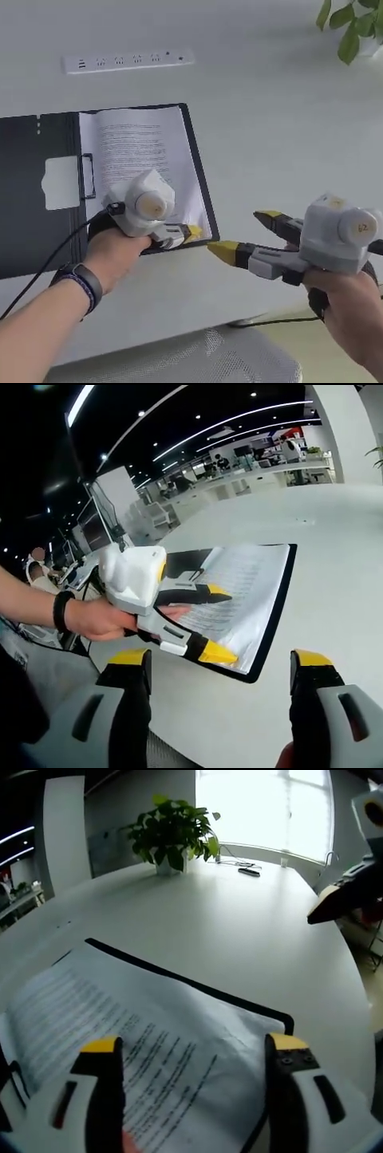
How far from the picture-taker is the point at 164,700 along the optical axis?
0.197 m

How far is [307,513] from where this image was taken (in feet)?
1.422

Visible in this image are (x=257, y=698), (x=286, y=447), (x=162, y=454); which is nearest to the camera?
(x=257, y=698)

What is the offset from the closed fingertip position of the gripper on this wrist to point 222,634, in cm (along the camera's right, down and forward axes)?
(2.1, 2.0, 11.1)

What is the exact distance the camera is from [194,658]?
0.187 meters

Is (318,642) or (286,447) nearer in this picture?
(318,642)

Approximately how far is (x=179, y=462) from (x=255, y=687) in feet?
18.453

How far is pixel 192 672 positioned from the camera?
0.219 m

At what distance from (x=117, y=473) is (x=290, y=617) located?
5.327m

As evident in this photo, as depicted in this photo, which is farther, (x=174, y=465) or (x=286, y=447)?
(x=174, y=465)

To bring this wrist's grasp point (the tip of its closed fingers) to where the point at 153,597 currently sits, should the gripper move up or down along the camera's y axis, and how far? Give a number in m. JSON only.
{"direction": "up", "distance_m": 0.042}

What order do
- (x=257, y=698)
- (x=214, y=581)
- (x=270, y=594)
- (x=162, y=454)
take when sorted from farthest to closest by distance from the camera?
(x=162, y=454) > (x=214, y=581) > (x=270, y=594) > (x=257, y=698)

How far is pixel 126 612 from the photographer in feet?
0.653

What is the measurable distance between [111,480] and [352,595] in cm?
518.6

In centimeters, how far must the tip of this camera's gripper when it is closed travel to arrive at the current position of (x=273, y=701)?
10.1

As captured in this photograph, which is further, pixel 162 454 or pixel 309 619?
pixel 162 454

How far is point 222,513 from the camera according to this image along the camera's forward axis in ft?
2.651

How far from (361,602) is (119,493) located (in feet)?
16.449

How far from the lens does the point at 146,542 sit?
4125 mm

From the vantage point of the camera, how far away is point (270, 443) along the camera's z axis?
3.262m

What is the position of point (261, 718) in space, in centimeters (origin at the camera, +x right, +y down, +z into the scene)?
(6.9, 15.9, 12.4)

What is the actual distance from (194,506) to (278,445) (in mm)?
3348

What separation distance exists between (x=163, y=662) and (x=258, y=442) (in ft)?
17.760

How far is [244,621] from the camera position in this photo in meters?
0.232

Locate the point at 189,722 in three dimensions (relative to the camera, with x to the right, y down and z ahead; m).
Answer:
(-0.012, 0.185, 0.156)

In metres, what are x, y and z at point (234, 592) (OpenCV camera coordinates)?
(0.079, 0.030, 0.299)

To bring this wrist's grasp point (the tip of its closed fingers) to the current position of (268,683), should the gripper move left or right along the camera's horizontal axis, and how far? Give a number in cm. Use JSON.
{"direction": "right", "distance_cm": 6.4}
